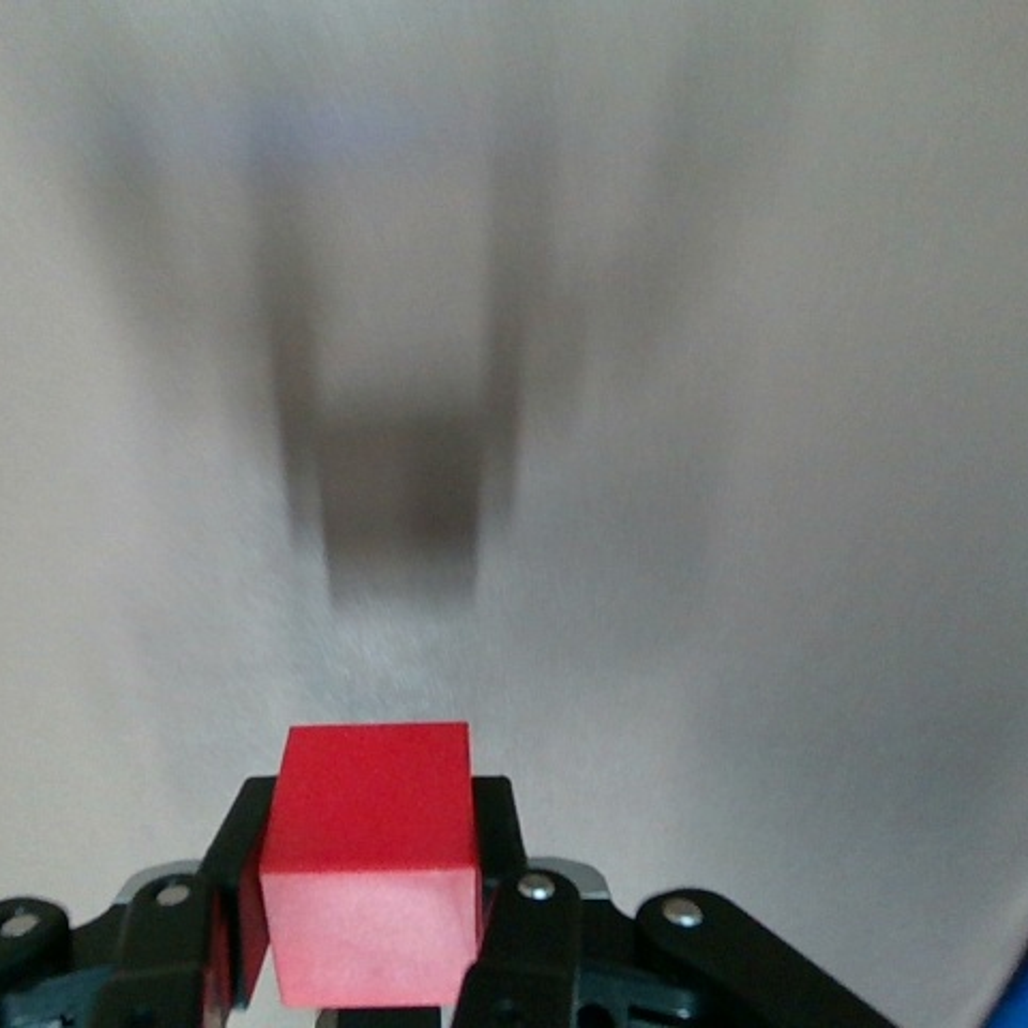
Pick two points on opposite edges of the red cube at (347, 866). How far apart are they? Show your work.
Real span ~ 3.5 cm
Endpoints: (260, 869), (476, 863)
Span in pixels = sqrt((476 - 260)**2 + (869 - 863)**2) = 216 px
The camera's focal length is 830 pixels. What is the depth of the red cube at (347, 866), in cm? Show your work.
Depth = focal length * real span / span in pixels = 830 * 3.5 / 216 = 13.4 cm
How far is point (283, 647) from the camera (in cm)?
21.7
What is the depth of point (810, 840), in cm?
26.3
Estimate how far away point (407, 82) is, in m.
0.154
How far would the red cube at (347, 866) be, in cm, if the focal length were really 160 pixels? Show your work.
Depth = focal length * real span / span in pixels = 160 * 3.5 / 216 = 2.6 cm
